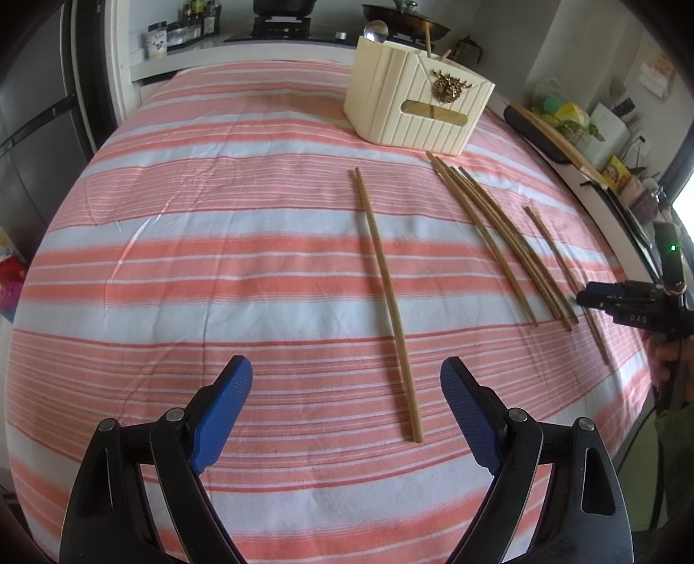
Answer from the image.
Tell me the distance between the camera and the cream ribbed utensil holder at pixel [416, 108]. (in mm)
251 millimeters.

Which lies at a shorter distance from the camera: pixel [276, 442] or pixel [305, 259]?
Pixel [276, 442].

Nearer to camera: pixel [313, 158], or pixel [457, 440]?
Pixel [457, 440].

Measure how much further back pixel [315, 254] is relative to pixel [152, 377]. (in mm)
67 millimeters.

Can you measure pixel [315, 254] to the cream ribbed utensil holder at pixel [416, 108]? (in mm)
220 millimeters.

